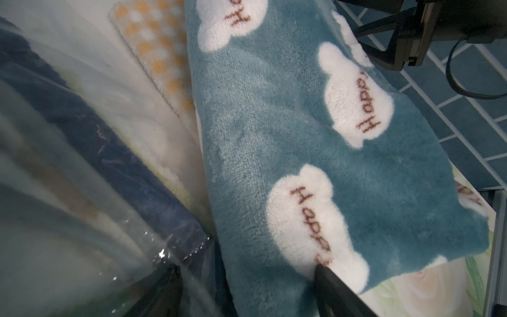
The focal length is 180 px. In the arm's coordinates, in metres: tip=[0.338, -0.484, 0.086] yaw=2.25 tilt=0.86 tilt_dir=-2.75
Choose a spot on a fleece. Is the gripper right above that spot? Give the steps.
Fleece: pixel (273, 138)
Where the gripper would land: (249, 268)
Error right in the image ~ 0.011 m
Error up in the image ~ 0.068 m
Image right, in the arm's axes = (cos(yaw), sin(yaw)) = (cos(2.25), sin(2.25)) = (-0.628, 0.778)
Image up, in the arm's axes = (-sin(yaw), cos(yaw)) = (-0.778, -0.628)
Move = error right * image right + error up * image up = 0.011 * (-0.628, 0.778) + 0.068 * (-0.778, -0.628) = (-0.060, -0.034) m
New position = tip + move = (0.338, -0.484) + (-0.060, -0.034) = (0.278, -0.518) m
Length of the move = sqrt((-0.060)**2 + (-0.034)**2) = 0.069 m
Lined up (within 0.02 m)? 0.069 >= 0.02, so no
